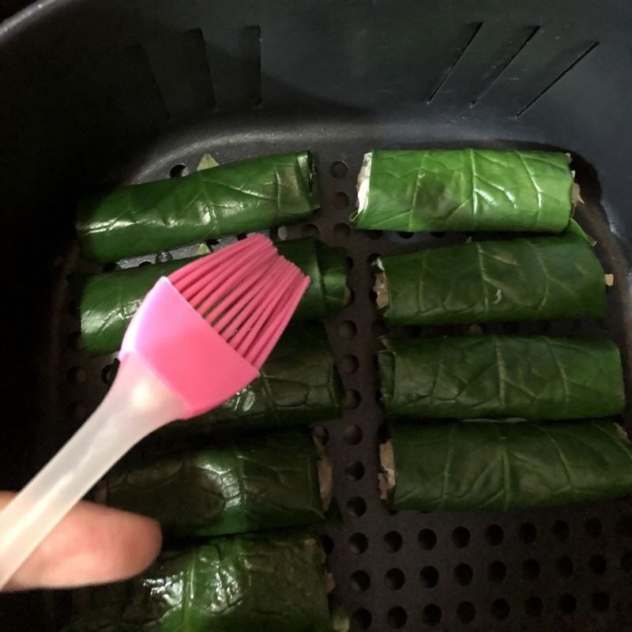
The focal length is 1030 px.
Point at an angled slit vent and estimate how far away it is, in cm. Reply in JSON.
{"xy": [558, 77], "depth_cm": 35.3}
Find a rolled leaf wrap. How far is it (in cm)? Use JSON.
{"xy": [134, 284], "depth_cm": 34.8}
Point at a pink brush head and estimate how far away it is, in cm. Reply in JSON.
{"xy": [216, 321], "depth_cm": 29.6}
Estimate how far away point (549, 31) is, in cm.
33.4
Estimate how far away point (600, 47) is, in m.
0.34
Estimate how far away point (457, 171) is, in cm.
36.1
